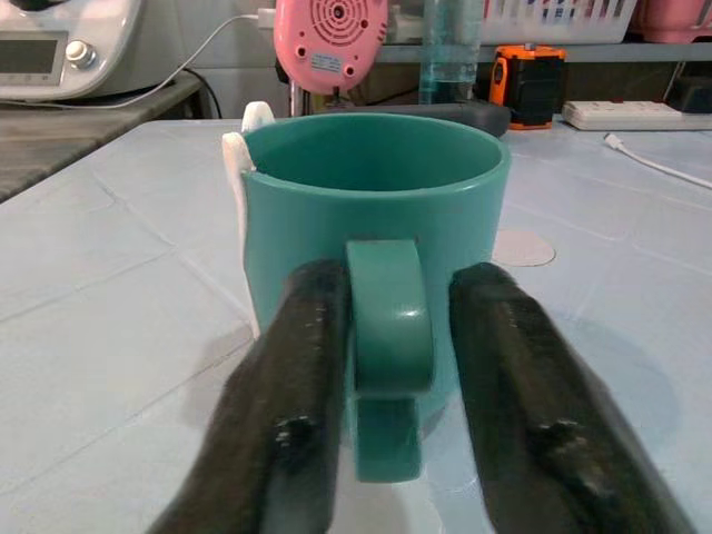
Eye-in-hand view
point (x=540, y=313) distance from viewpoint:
7.3 cm
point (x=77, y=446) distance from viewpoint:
15.3 cm
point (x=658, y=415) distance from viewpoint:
16.6 cm
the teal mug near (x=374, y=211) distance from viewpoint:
10.6 cm
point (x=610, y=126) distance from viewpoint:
51.1 cm
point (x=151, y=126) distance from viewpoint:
58.1 cm
